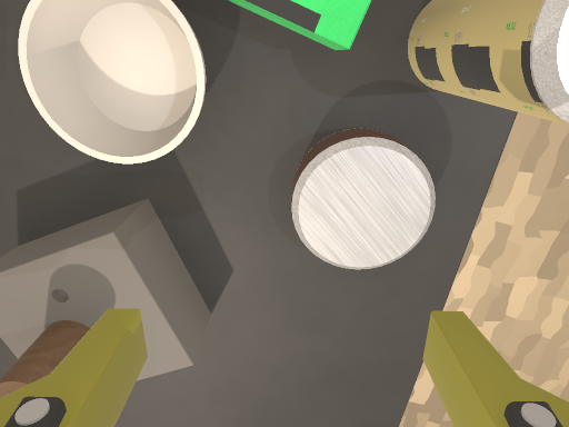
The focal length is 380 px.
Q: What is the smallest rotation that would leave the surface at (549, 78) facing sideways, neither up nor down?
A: 45 deg
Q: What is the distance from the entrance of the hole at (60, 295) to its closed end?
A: 0.2 inches
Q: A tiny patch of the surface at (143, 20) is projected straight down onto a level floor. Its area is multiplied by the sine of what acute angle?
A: 90 deg
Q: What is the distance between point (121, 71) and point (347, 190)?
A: 6.0 inches
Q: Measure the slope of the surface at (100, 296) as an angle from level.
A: 0 deg
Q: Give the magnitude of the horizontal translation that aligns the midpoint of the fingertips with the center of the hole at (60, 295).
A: 6.3 inches
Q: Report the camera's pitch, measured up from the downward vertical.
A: 23 deg
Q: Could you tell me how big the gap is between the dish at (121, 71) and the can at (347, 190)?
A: 2.6 inches
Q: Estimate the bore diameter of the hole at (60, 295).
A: 0.4 inches
